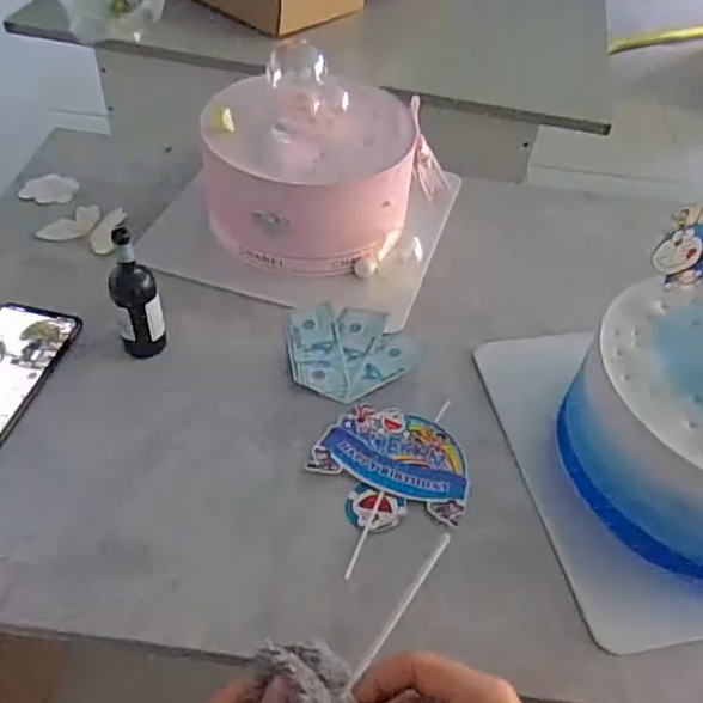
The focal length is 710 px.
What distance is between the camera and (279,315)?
24.61 inches

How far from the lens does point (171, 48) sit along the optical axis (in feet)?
3.477

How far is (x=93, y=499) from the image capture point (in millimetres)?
490

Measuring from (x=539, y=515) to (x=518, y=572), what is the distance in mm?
47

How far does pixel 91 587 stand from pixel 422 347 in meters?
0.315

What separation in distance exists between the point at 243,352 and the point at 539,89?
34.61 inches

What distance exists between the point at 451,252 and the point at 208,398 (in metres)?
0.283

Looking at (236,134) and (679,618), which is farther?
(236,134)

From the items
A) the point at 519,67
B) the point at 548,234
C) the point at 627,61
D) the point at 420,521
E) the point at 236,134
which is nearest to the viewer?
the point at 420,521

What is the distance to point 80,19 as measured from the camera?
103.8cm

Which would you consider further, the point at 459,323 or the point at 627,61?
the point at 627,61

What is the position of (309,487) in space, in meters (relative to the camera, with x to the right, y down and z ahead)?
(-0.031, 0.098, 0.512)

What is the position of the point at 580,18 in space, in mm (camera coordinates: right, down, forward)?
(383, -557, 1192)

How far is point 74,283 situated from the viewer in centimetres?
63.0

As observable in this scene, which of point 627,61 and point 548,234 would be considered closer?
point 548,234

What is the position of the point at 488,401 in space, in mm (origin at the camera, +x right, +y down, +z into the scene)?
(111, 40, 575)

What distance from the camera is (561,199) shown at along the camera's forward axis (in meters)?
0.739

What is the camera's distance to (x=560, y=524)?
500 millimetres

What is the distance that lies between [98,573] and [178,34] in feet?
2.827

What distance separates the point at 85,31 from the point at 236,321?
67.3 centimetres

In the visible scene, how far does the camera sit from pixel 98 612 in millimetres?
439

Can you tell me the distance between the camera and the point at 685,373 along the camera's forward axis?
18.55 inches

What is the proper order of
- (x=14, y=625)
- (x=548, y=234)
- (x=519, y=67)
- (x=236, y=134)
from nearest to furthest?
(x=14, y=625) < (x=236, y=134) < (x=548, y=234) < (x=519, y=67)
